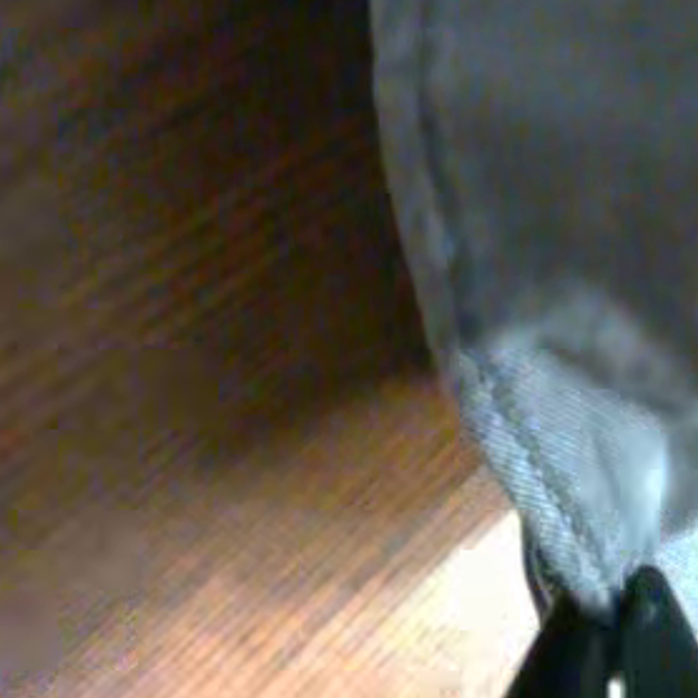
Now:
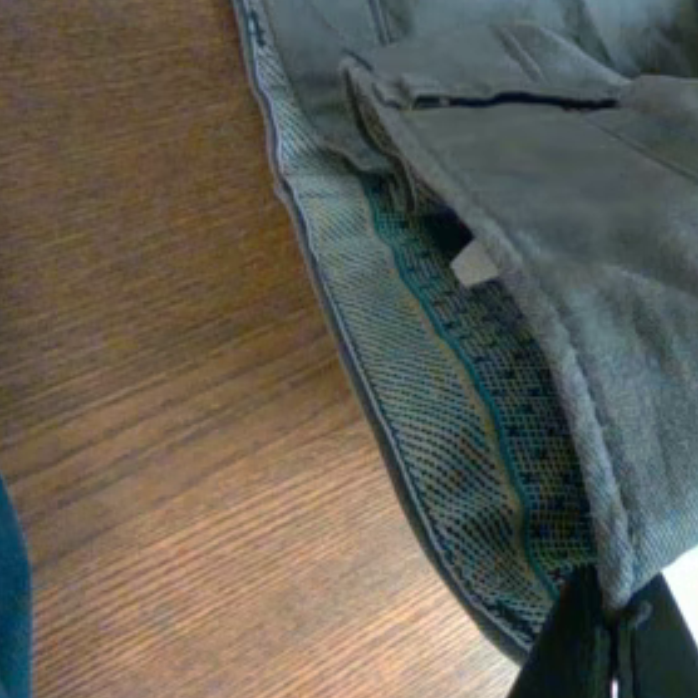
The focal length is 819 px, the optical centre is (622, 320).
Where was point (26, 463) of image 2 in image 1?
out of view
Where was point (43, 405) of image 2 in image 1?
out of view
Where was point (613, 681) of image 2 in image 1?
on the gripper
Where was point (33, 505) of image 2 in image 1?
out of view
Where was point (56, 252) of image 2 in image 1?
out of view
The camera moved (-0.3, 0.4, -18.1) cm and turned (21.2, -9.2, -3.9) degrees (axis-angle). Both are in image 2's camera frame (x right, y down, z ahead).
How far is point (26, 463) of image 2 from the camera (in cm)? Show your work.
In image 1: out of view, so can't triangulate
Depth: about 19.4 cm
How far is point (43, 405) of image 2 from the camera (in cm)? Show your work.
In image 1: out of view, so can't triangulate
Depth: about 19.7 cm
